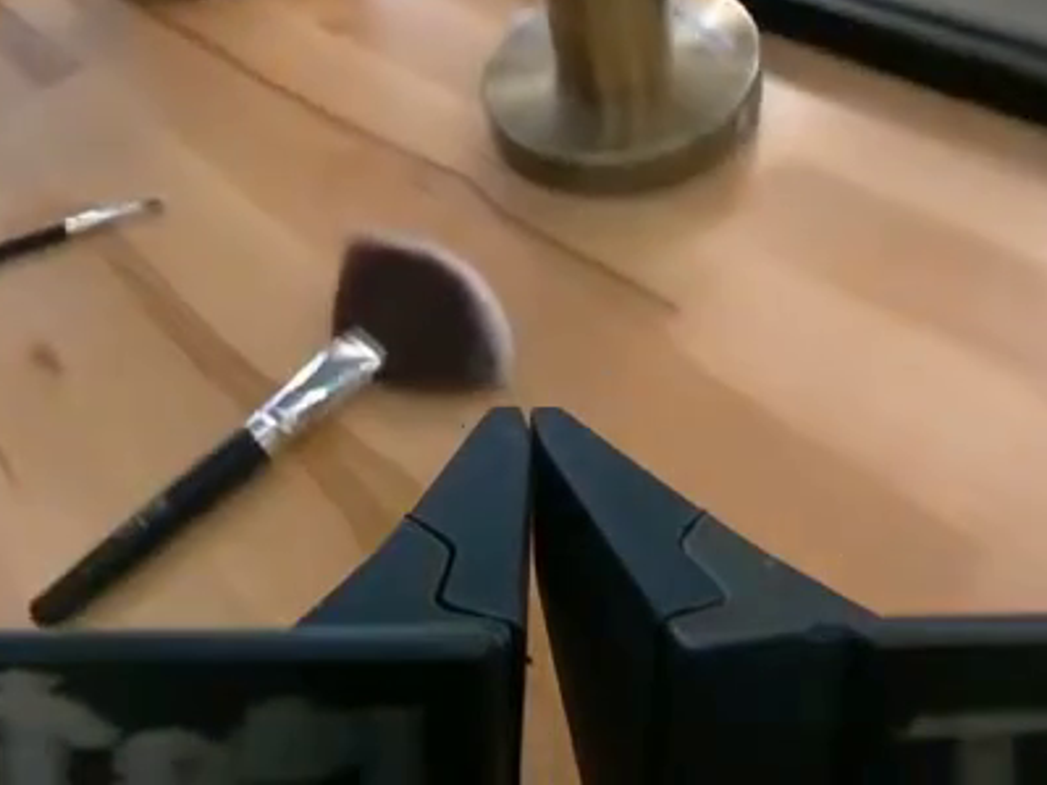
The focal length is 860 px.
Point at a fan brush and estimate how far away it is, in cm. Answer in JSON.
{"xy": [258, 437], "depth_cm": 24.2}
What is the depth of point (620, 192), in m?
0.29
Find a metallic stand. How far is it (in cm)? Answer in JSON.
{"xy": [623, 51], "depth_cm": 27.5}
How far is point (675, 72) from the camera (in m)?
0.29
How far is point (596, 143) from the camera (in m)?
0.28
